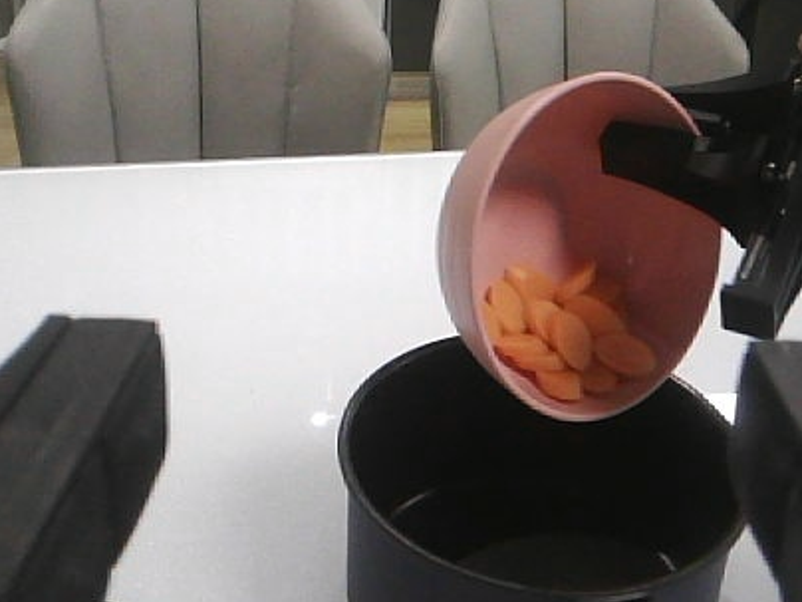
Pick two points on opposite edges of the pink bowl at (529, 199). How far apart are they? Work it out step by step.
Physical size ≈ 12.8 cm
Opposite edges: (540, 91), (617, 409)
Apparent size = √((617 − 540)² + (409 − 91)²) = 327 px
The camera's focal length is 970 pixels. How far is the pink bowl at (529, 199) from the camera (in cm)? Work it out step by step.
Depth = focal length × physical size ÷ apparent size = 970 × 12.8 ÷ 327 = 38.0 cm
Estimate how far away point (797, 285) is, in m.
0.353
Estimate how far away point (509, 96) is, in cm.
142.3
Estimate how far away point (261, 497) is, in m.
0.493
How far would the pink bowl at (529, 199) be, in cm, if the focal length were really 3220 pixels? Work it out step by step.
Depth = focal length × physical size ÷ apparent size = 3220 × 12.8 ÷ 327 = 126.0 cm
